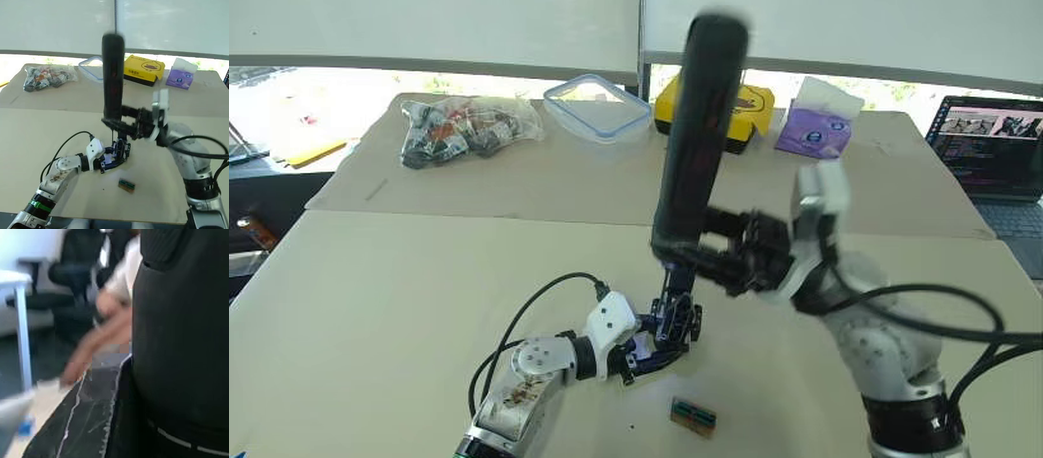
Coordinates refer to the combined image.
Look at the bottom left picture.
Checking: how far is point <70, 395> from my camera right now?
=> 75 mm.
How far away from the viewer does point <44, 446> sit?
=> 67 mm.
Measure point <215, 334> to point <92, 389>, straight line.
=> 22 mm.
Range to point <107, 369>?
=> 79 mm.
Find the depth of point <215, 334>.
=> 64 mm.
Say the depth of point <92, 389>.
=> 75 mm.
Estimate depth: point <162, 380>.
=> 73 mm.
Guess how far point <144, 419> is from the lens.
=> 80 mm.
